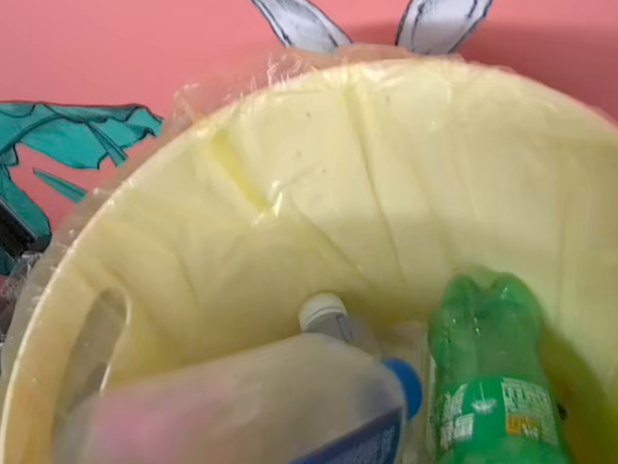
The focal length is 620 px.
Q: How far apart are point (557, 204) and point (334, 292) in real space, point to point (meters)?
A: Approximately 0.16 m.
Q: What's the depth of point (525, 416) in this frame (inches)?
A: Approximately 12 in.
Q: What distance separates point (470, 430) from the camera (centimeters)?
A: Approximately 30 cm.
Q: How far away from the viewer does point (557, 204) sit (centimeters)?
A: Approximately 29 cm.
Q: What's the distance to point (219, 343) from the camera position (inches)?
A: Approximately 15 in.
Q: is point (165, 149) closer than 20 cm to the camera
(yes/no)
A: No.
